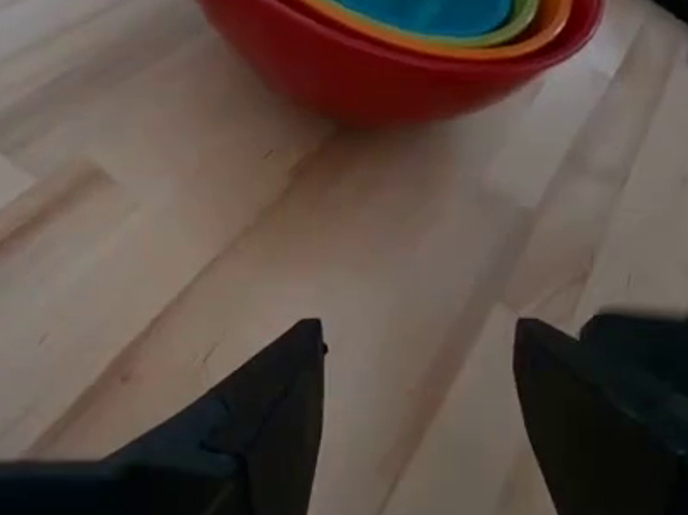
Ranking the spot at x=606, y=479 and the spot at x=614, y=40 by distance from the camera, which comes out farther?
spot at x=614, y=40
Identify whichever of the spot at x=125, y=297 and the spot at x=545, y=364 lies farther from the camera.
spot at x=125, y=297
Estimate the camera's range to the spot at x=587, y=496. Use cm. A rough figure will do. Just the number.
8
depth from camera for the spot at x=259, y=164
Use cm. A rough figure will do. Just the number.
33
What's the depth of the spot at x=199, y=247 in this frame? Use cm. A rough figure will do. Just the number.
30
I need the actual distance from the spot at x=606, y=479 to the spot at x=545, y=364, not the on-screen one. Use cm. A rough figure will do. Just the number.
2
